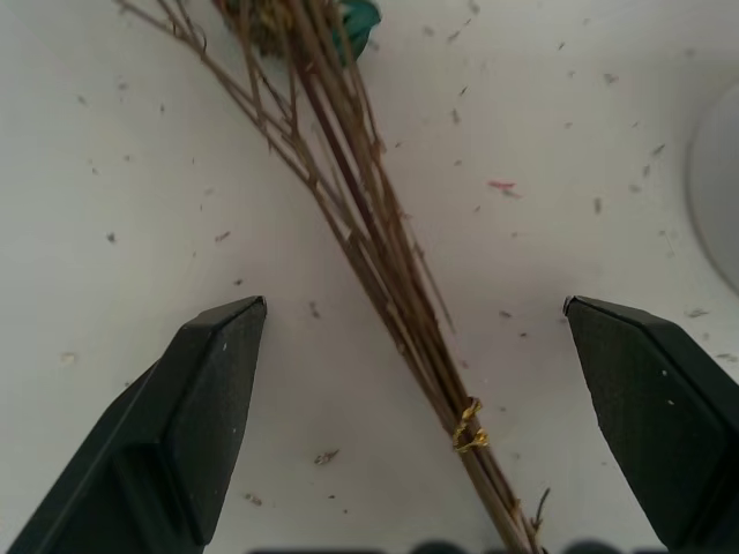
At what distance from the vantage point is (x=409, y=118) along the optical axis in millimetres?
120

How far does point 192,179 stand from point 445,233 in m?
0.07

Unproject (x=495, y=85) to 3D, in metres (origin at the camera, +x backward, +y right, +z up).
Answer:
(-0.124, 0.034, 0.053)

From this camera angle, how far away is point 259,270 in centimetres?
11.2

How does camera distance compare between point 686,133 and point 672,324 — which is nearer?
point 672,324

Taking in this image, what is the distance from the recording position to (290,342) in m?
0.11

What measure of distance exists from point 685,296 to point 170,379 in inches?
4.85

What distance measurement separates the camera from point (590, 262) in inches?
4.62

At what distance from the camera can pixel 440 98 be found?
122 mm

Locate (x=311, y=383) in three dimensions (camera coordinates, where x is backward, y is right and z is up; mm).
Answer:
(-109, -14, -25)

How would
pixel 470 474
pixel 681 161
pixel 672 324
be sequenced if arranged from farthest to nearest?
1. pixel 681 161
2. pixel 470 474
3. pixel 672 324

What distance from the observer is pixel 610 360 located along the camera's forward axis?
86mm

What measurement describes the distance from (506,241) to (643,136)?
0.166 feet

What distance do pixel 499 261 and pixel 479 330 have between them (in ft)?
0.06

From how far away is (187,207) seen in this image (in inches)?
4.46

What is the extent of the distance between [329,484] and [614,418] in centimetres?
6.4

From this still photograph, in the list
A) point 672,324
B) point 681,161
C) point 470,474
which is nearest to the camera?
point 672,324

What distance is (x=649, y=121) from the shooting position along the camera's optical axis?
12.4 cm

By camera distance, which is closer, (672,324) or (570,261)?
(672,324)

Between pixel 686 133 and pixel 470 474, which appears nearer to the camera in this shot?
pixel 470 474

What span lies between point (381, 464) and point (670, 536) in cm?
5.8

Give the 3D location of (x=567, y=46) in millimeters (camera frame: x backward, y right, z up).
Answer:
(-126, 56, 66)

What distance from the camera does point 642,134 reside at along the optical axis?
12.3cm
